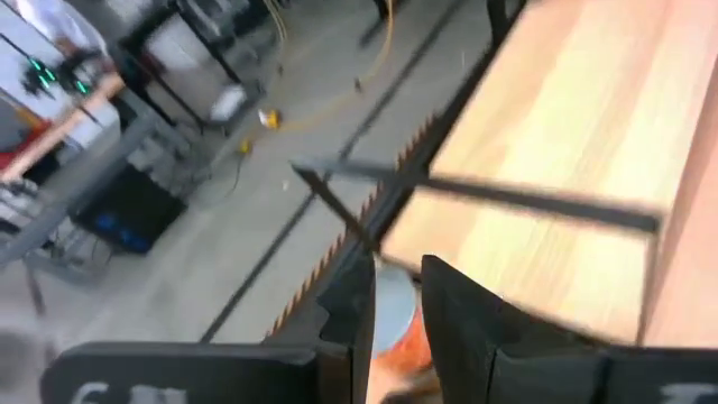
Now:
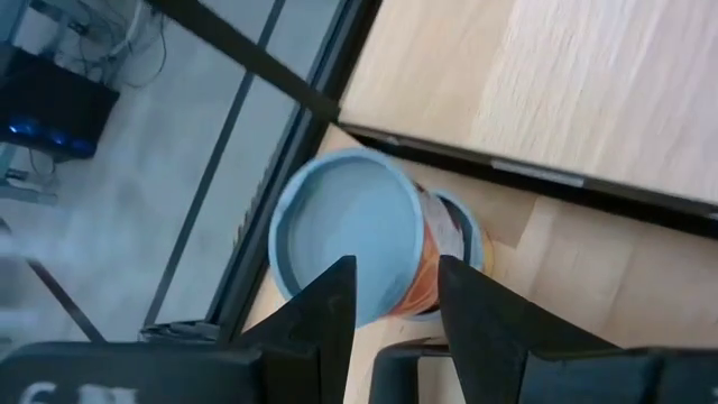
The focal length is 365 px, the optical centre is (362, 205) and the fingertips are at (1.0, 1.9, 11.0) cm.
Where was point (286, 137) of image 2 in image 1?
[331, 258]
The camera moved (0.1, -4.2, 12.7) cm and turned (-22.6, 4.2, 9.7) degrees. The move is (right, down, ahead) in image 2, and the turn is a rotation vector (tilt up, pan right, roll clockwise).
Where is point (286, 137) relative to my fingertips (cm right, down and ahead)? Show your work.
In image 1: (331, 258)
Lens distortion: small
Corrected for the turn = (331, 258) rotated by (22.6, -4.2, -9.7) degrees = (300, 119)
Disparity in y = 119 − 137 = -18 px
Pixels from centre = 119 − 205 = -86 px
Depth = (focal length × move down − pixels from centre × move ahead) ÷ disparity = (365 × (-4.2) − (-86) × 12.7) ÷ (-18) = (-1533 − (-1092.2)) ÷ (-18) = -440.8 ÷ (-18) = 24.5 cm
Right of the camera = (x − centre x) × depth ÷ focal length = (286 − 362) × 24.5 ÷ 365 = -5.1 cm
Down from the camera = (y − centre y) × depth ÷ focal length = (137 − 205) × 24.5 ÷ 365 = -4.6 cm
Offset = (right, down, depth) − fingertips = (-5.1, -4.6, 24.5) − (1.0, 1.9, 11.0) = (-6.1, -6.5, 13.5) cm
Between the fingers? no
